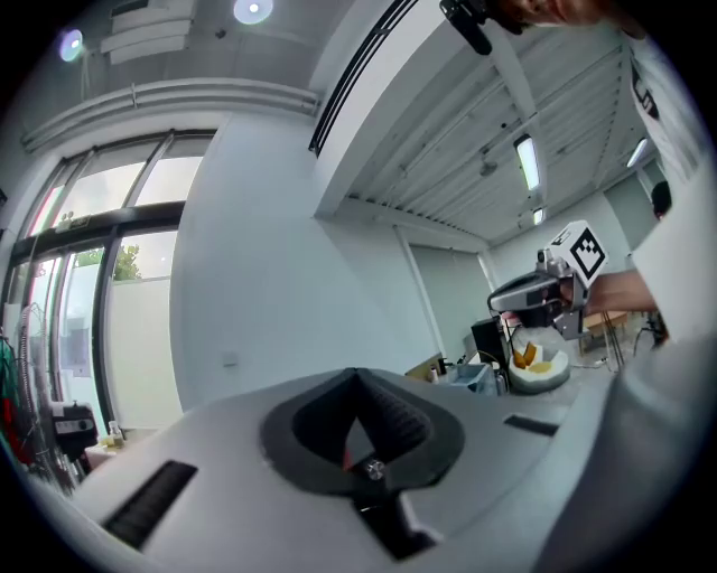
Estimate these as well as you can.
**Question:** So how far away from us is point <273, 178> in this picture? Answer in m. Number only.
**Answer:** 1.461

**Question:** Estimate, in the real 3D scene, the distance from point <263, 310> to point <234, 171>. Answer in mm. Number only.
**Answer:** 1428

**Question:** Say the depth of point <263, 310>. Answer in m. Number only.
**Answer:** 1.064

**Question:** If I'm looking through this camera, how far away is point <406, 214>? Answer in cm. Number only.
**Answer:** 223.4

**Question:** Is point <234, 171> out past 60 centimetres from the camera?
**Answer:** Yes.

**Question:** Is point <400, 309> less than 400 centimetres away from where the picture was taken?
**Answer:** Yes.

